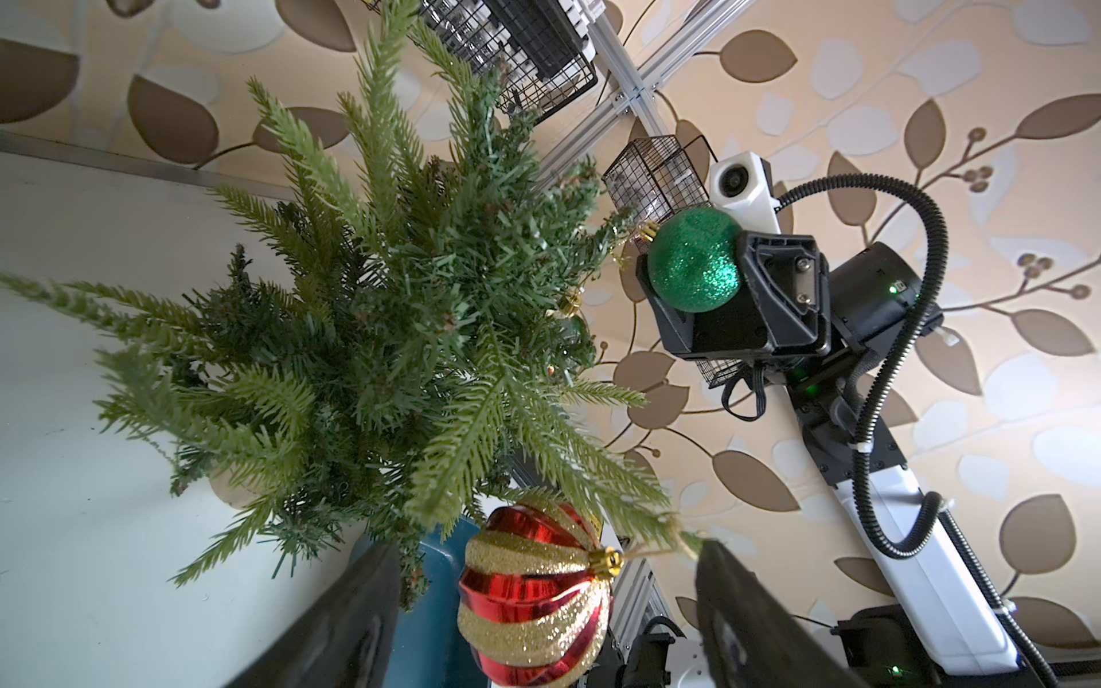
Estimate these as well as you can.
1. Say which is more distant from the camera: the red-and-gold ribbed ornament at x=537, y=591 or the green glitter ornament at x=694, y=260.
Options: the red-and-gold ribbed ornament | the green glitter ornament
the green glitter ornament
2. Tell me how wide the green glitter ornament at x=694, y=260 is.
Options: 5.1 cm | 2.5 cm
5.1 cm
